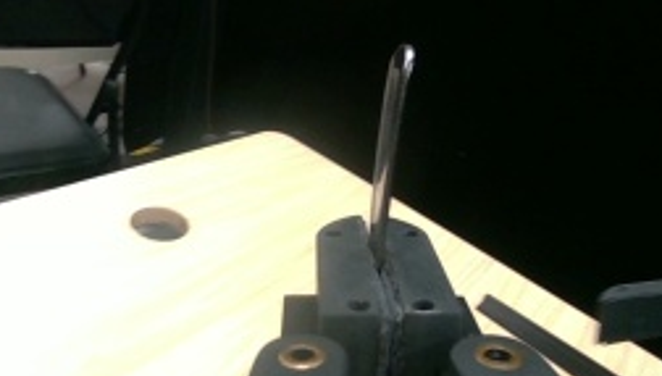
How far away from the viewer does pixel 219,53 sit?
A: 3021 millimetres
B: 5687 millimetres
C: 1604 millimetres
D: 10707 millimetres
C: 1604 millimetres
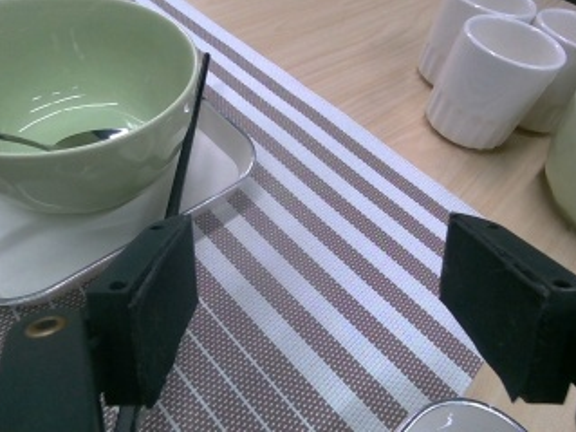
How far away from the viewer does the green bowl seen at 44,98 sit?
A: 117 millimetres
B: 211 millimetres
B: 211 millimetres
